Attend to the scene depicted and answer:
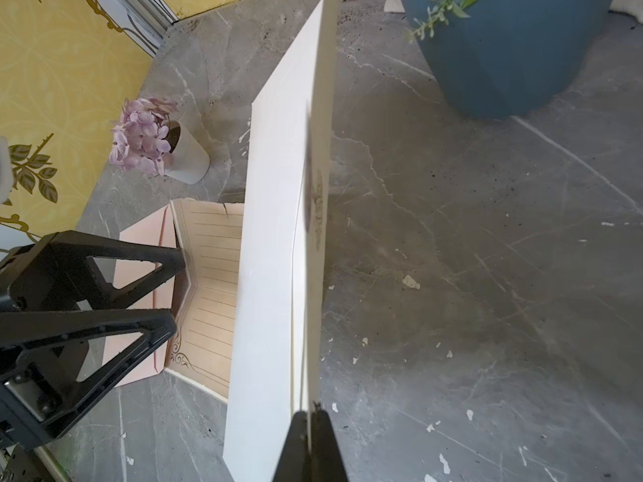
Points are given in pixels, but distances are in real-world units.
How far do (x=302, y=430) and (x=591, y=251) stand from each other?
0.784ft

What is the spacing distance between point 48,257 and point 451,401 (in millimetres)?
273

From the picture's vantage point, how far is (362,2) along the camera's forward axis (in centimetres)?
42.4

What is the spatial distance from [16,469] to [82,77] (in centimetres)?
60.3

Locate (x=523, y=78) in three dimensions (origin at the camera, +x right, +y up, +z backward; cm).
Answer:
(14.4, 10.9, -24.2)

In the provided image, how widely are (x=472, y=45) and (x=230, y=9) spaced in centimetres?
52.3

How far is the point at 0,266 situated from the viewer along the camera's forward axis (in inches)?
6.88

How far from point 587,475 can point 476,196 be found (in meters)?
0.180

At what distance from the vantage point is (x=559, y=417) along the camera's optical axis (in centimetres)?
20.6

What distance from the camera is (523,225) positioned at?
0.252m

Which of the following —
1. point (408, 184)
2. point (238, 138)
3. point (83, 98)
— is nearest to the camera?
point (408, 184)

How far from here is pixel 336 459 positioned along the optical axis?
0.244 ft

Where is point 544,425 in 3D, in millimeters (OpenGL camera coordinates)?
(137, -106, -207)

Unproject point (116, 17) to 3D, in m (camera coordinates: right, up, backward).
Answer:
(-0.414, 0.419, -0.632)

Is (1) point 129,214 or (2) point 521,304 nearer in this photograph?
(2) point 521,304

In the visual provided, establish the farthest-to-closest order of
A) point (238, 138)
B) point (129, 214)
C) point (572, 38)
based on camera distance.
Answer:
point (129, 214) > point (238, 138) > point (572, 38)

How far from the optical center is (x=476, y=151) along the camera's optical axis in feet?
0.945

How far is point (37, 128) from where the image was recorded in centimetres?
54.7

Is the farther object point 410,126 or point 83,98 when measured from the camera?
point 83,98

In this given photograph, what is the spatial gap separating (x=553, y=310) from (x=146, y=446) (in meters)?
0.392

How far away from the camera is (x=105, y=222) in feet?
1.749

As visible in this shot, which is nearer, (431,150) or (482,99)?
(482,99)

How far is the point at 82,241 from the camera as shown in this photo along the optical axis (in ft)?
0.631
